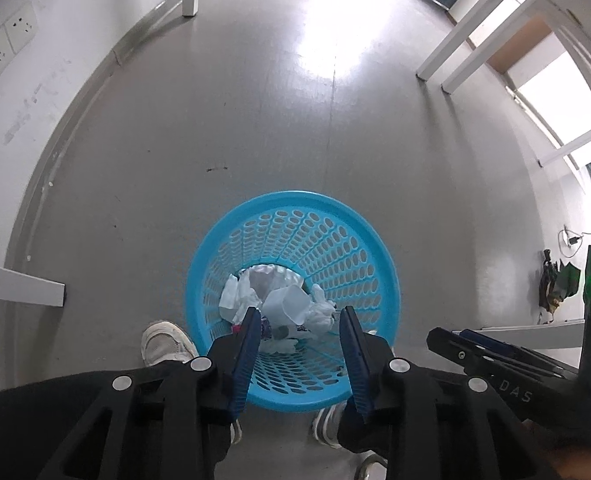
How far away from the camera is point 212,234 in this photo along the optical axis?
11.74 inches

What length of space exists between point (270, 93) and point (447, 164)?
2.061 feet

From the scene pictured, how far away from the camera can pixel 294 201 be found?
0.34 metres

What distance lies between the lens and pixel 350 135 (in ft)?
2.33

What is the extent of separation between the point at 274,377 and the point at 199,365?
12.07 inches

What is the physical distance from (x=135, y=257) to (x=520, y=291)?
126.0 cm

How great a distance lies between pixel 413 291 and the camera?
62.6 cm

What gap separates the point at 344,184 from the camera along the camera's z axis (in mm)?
657

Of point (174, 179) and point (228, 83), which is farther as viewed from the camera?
point (228, 83)

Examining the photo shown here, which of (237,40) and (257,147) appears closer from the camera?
(257,147)

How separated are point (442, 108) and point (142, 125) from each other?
1.10m

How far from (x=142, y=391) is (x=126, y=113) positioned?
2.447 feet

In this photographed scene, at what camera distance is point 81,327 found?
0.40 metres

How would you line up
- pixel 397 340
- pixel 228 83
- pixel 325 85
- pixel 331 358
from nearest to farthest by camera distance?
pixel 331 358 < pixel 397 340 < pixel 228 83 < pixel 325 85

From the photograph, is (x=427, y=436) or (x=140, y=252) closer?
(x=427, y=436)

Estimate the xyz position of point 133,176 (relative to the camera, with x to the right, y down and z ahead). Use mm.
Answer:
(-370, -147, 522)

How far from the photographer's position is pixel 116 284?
0.45 meters

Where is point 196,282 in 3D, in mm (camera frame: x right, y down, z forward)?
(-109, 45, 278)

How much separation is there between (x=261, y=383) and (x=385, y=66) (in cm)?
113.6

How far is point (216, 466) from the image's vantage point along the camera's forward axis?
395mm

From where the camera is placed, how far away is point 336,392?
0.940 feet

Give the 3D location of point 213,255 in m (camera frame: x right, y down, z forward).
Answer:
(-0.094, 0.017, 0.301)

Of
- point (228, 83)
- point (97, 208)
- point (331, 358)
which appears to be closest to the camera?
point (331, 358)
